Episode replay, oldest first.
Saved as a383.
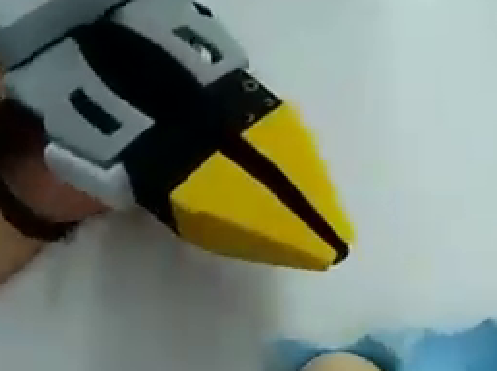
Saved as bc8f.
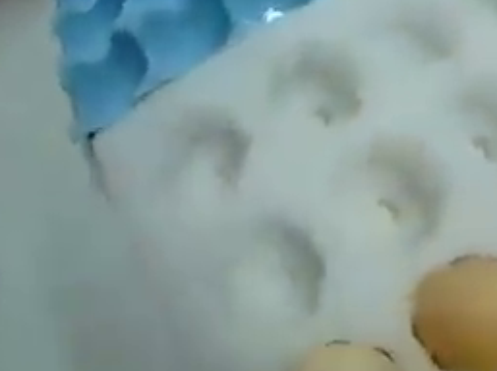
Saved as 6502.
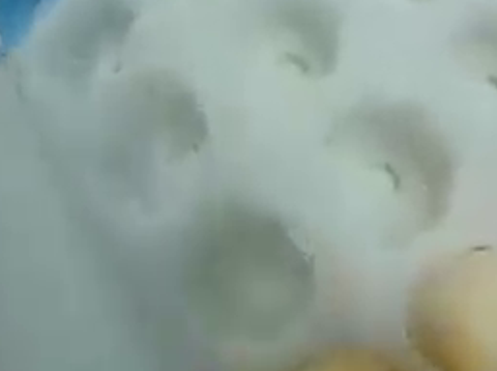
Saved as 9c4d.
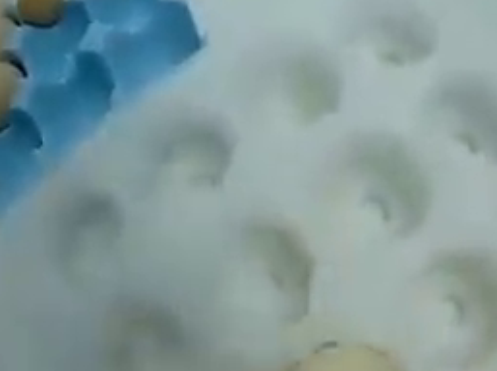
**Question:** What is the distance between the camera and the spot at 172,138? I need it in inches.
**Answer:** 7

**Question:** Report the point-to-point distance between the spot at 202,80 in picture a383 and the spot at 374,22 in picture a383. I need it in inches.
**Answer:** 8

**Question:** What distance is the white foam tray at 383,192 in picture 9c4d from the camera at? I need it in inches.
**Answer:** 6

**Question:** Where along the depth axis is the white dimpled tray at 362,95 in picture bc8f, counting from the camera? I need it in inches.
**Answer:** 6

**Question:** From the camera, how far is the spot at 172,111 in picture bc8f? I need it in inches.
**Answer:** 7

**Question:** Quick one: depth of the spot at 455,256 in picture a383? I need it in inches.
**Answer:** 7

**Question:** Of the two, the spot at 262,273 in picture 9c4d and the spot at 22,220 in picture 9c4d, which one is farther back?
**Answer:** spot at 22,220 in picture 9c4d

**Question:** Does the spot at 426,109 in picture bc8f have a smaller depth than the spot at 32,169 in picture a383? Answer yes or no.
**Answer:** Yes.

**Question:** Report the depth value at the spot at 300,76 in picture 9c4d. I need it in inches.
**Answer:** 6

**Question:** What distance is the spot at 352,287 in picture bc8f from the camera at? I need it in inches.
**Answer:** 5

